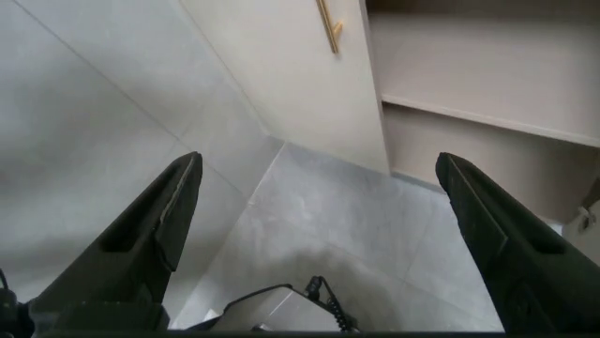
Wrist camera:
| straight-line distance the spot at pixel [367, 295] to the floor at pixel [309, 216] | 28 centimeters |
| viewer distance to the spot at pixel [36, 163] | 54 centimeters |
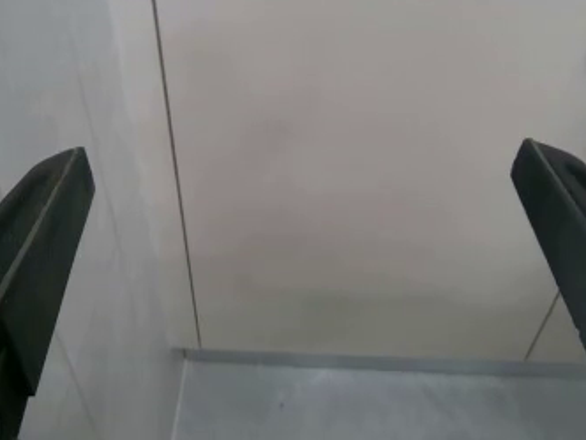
| straight-line distance the floor at pixel [371, 430] to the spot at pixel [366, 7] | 55 centimeters |
| viewer distance to the spot at pixel [491, 216] | 56 centimeters |
